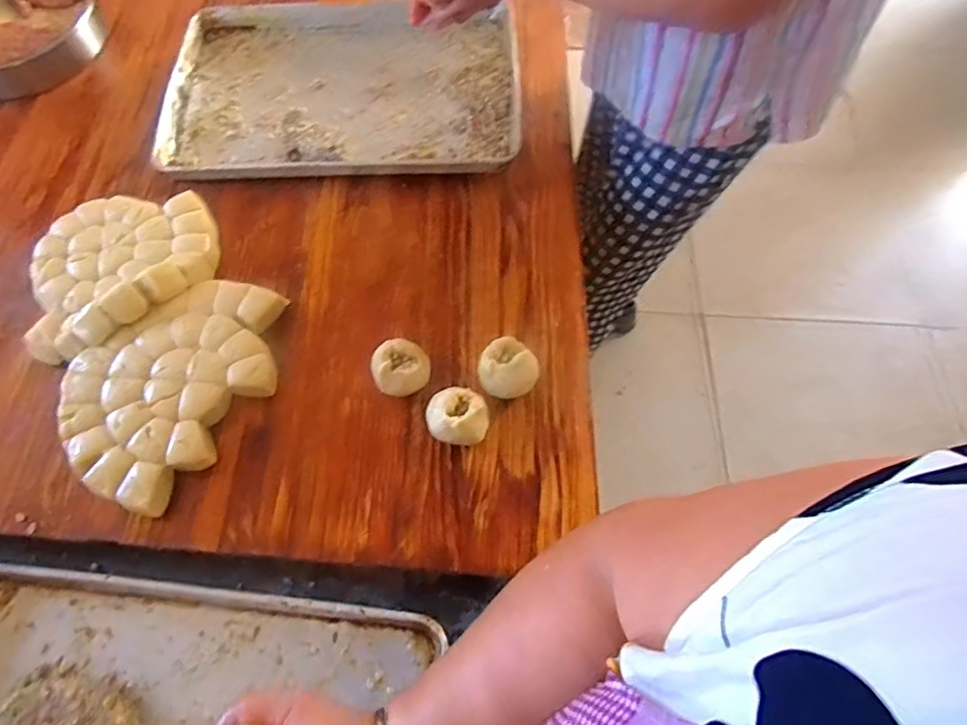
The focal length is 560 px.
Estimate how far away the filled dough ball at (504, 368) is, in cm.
71.5
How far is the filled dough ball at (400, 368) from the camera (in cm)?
72.7
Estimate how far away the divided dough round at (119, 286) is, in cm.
82.2
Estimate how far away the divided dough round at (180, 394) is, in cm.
74.2
